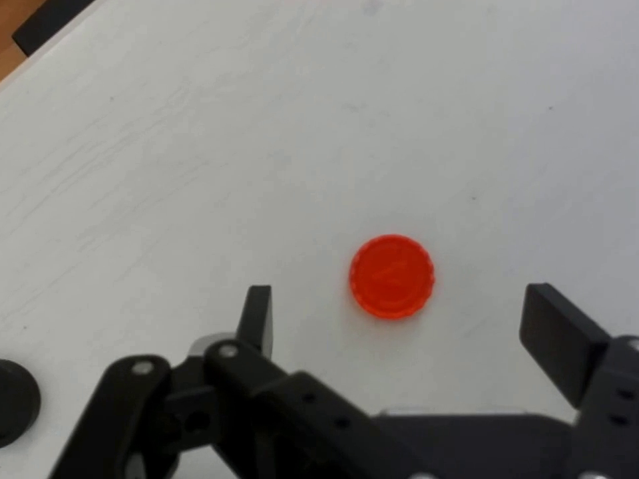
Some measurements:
[request] What's the red disc's width in millimeters?
[reply] 32 mm
[request] Range to the red disc in millimeters?
[reply] 184 mm
